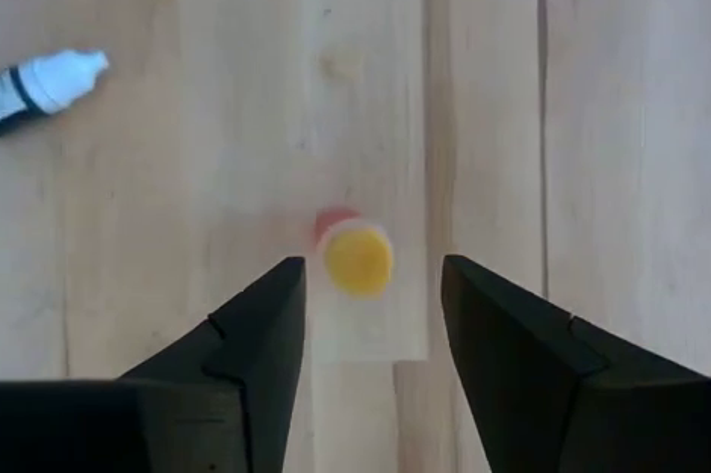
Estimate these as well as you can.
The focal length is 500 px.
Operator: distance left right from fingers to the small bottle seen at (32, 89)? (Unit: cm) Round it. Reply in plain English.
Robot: 11 centimeters to the left to line up with the small bottle seen at (32, 89).
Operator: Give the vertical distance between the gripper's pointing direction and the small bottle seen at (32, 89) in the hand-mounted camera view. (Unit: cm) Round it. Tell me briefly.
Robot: 3 centimeters up.
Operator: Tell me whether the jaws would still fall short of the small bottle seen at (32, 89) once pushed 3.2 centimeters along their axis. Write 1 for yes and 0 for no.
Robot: 1
